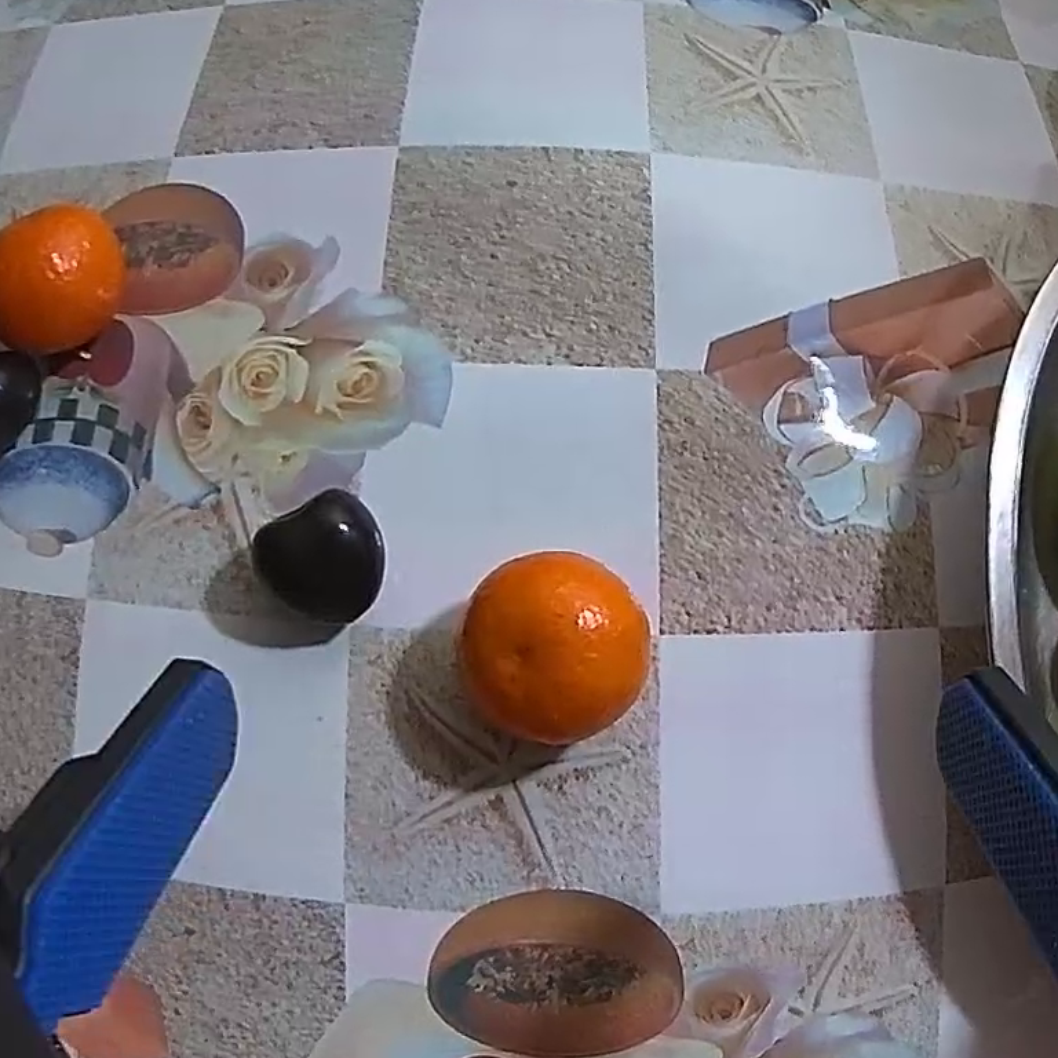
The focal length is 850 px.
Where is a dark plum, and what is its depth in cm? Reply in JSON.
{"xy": [321, 555], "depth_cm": 16.0}
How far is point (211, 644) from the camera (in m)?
0.171
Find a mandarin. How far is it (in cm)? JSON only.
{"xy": [555, 645], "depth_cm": 14.6}
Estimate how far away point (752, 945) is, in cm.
15.5
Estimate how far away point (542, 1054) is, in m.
0.143
